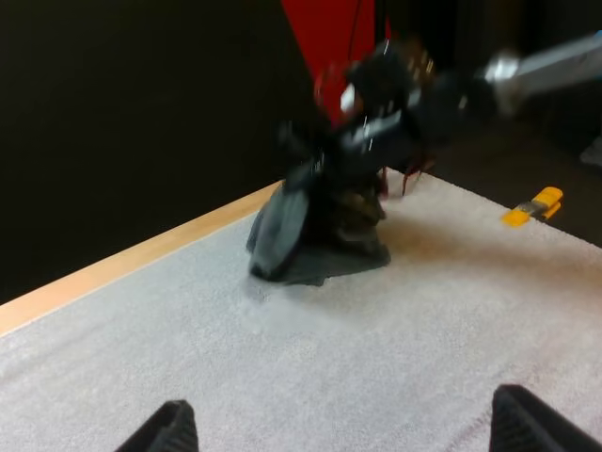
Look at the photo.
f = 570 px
Q: What is the distance between the camera and the towel at <310, 236>? Use mm. Just the number.
A: 637
Q: What is the distance between the camera and the yellow clamp at <532, 205>? Use mm. Just the number.
A: 808
Q: What is the distance between the camera and the surface at <446, 192>? Use mm. Just the number.
A: 807
Q: What is the distance between the camera and the surface at <91, 150>? Use mm. Just the number.
A: 1036
